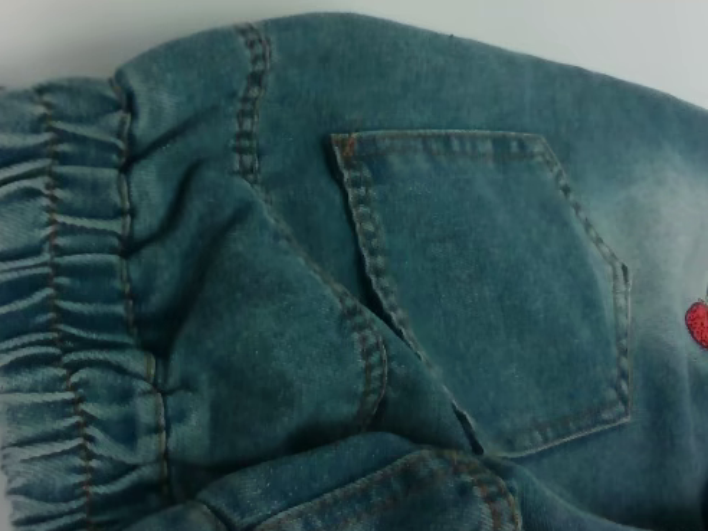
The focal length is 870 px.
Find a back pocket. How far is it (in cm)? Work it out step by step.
Position in the image: (492, 272)
Endpoints: (453, 131), (551, 445)
Apparent span = sqrt((551 - 453)^2 + (445 - 131)^2) = 329 px
Real span ≈ 11.2 cm
Distance from the camera = focal length * real span / apparent span = 870 * 11.2 / 329 = 29.6 cm
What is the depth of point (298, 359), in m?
0.233
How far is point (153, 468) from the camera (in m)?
0.214
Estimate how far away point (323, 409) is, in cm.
23.3
